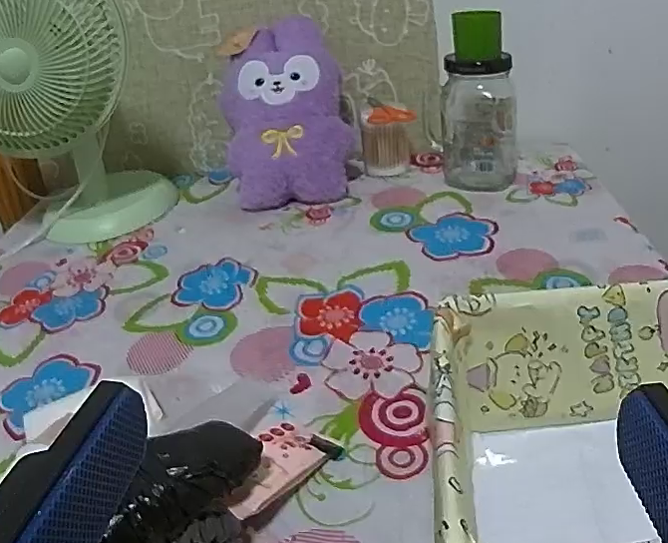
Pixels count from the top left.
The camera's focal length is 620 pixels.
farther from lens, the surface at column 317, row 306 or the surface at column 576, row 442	The surface at column 317, row 306
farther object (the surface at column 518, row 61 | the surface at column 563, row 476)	The surface at column 518, row 61
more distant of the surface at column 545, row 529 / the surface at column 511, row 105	The surface at column 511, row 105
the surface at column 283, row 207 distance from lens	26.3 inches
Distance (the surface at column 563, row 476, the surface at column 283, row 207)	17.6 inches
